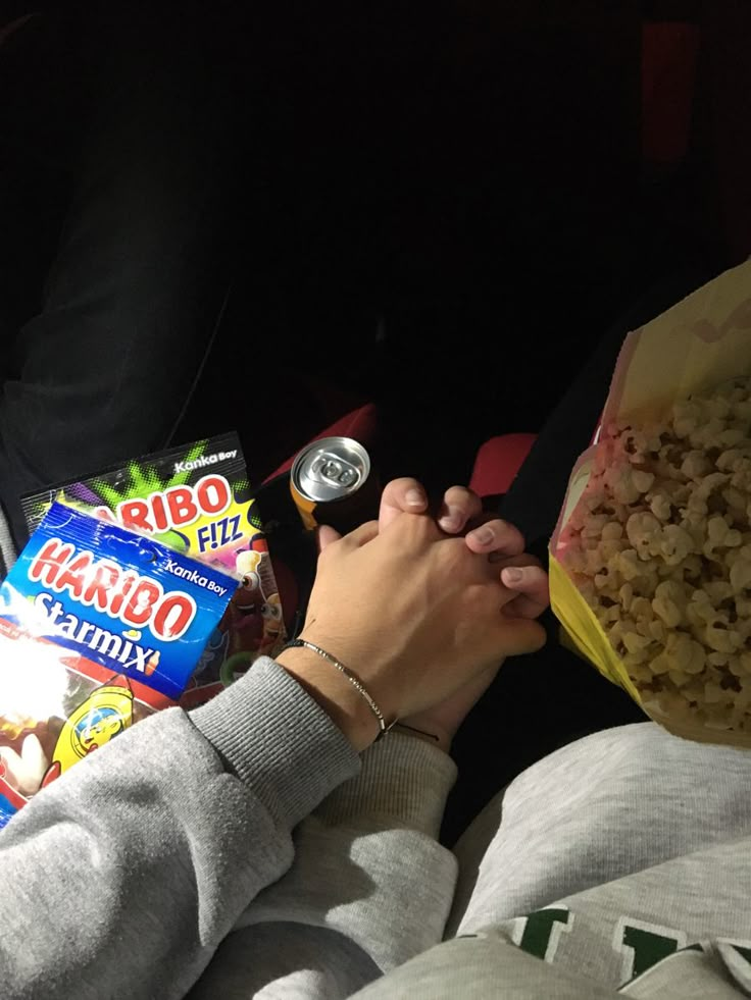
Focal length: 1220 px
Input: Which of the gray sweatshirt cuff at (278, 740) and the soda can at (334, 484) is the camera farther from?
Output: soda can
Input: How much distance separates the camera from the spot at pixel (207, 416)? Give it in centimetres.
Output: 96.5
Input: Estimate the extra distance from the camera to the spot at pixel (130, 162) compared with the spot at pixel (79, 692). Give it in centimetres.
Output: 13.5
Input: Give me the depth of the can lid at (331, 469). Give it in centimetres.
Output: 87.2
Input: The soda can at (334, 484) to the gray sweatshirt cuff at (278, 740), how far? Give it in centimetres.
Output: 20.8
Input: How far would I have to move to get from the spot at pixel (79, 692) to the can lid at (331, 469) in a straight line? Give it in centimetres.
Output: 23.1
Input: In the actual world, the spot at pixel (207, 416) is how far from the spot at pixel (130, 162)? Give it in centimetres.
Output: 20.3
Input: the depth at the spot at pixel (104, 770)? Give it in centimetres.
Output: 70.0
